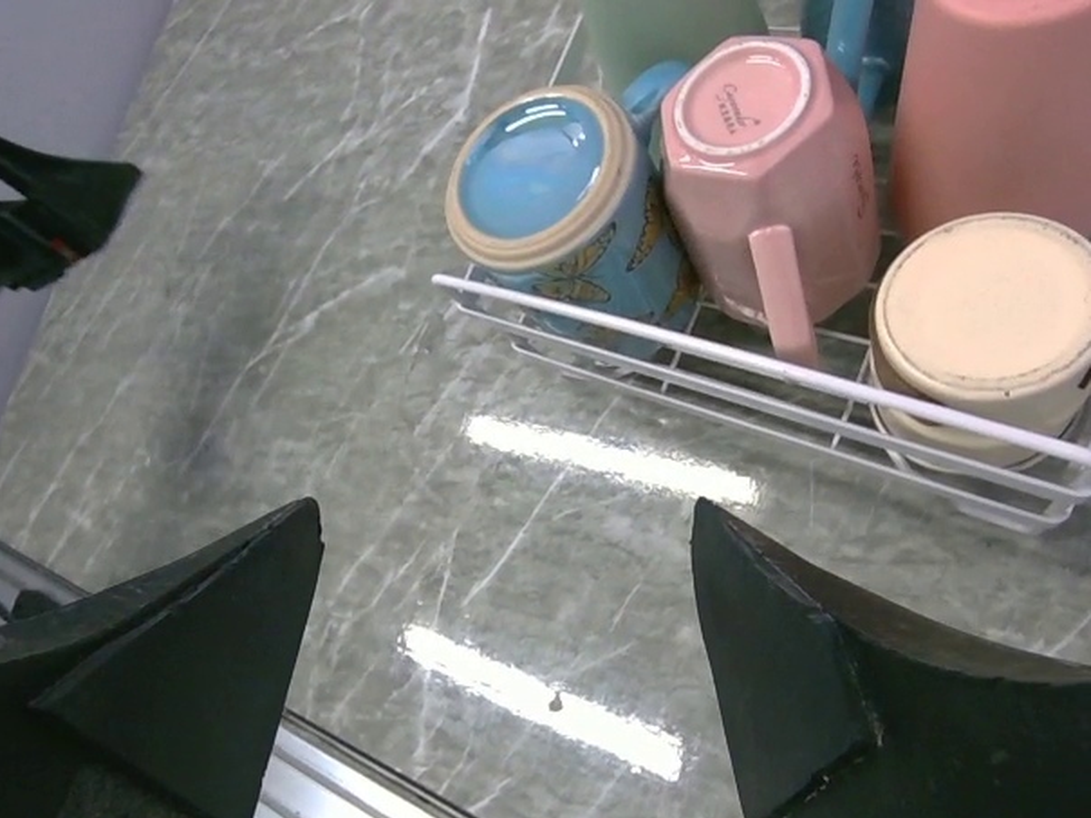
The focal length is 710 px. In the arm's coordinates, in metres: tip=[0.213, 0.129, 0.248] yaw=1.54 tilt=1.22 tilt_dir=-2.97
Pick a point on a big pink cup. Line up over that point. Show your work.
Big pink cup: at (992, 125)
Spot straight below the gripper: (747, 591)
Error right in the image ≈ 0.117 m
Error up in the image ≈ 0.136 m
Image right, in the arm's axes = (cos(yaw), sin(yaw)) = (cos(1.54), sin(1.54)) = (0.031, 1.000)
Image up, in the arm's axes = (-sin(yaw), cos(yaw)) = (-1.000, 0.031)
Move = error right · image right + error up · image up = 0.117 · (0.031, 1.000) + 0.136 · (-1.000, 0.031) = (-0.132, 0.121) m
Goal = tip + move = (0.213, 0.129) + (-0.132, 0.121) = (0.081, 0.250) m
Distance to move = √((-0.132)² + 0.121²) = 0.179 m
Lined up before the move (within 0.02 m)? 0.179 ≥ 0.02, so no
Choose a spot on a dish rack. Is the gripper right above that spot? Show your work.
Dish rack: at (799, 416)
Spot straight below the gripper: (747, 591)
Error right in the image ≈ 0.037 m
Error up in the image ≈ 0.078 m
Image right, in the arm's axes = (cos(yaw), sin(yaw)) = (cos(1.54), sin(1.54)) = (0.031, 1.000)
Image up, in the arm's axes = (-sin(yaw), cos(yaw)) = (-1.000, 0.031)
Move = error right · image right + error up · image up = 0.037 · (0.031, 1.000) + 0.078 · (-1.000, 0.031) = (-0.077, 0.039) m
Goal = tip + move = (0.213, 0.129) + (-0.077, 0.039) = (0.136, 0.168) m
Distance to move = √((-0.077)² + 0.039²) = 0.086 m
Lined up (within 0.02 m)? 0.086 ≥ 0.02, so no
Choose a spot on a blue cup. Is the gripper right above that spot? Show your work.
Blue cup: at (555, 199)
Spot straight below the gripper: (747, 591)
Error right in the image ≈ -0.026 m
Error up in the image ≈ 0.135 m
Image right, in the arm's axes = (cos(yaw), sin(yaw)) = (cos(1.54), sin(1.54)) = (0.031, 1.000)
Image up, in the arm's axes = (-sin(yaw), cos(yaw)) = (-1.000, 0.031)
Move = error right · image right + error up · image up = -0.026 · (0.031, 1.000) + 0.135 · (-1.000, 0.031) = (-0.136, -0.022) m
Goal = tip + move = (0.213, 0.129) + (-0.136, -0.022) = (0.077, 0.107) m
Distance to move = √((-0.136)² + (-0.022)²) = 0.138 m
Lined up (within 0.02 m)? 0.138 ≥ 0.02, so no
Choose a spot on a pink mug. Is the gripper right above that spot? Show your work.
Pink mug: at (763, 125)
Spot straight below the gripper: (747, 591)
Error right in the image ≈ 0.050 m
Error up in the image ≈ 0.147 m
Image right, in the arm's axes = (cos(yaw), sin(yaw)) = (cos(1.54), sin(1.54)) = (0.031, 1.000)
Image up, in the arm's axes = (-sin(yaw), cos(yaw)) = (-1.000, 0.031)
Move = error right · image right + error up · image up = 0.050 · (0.031, 1.000) + 0.147 · (-1.000, 0.031) = (-0.145, 0.055) m
Goal = tip + move = (0.213, 0.129) + (-0.145, 0.055) = (0.068, 0.184) m
Distance to move = √((-0.145)² + 0.055²) = 0.155 m
Lined up (within 0.02 m)? 0.155 ≥ 0.02, so no
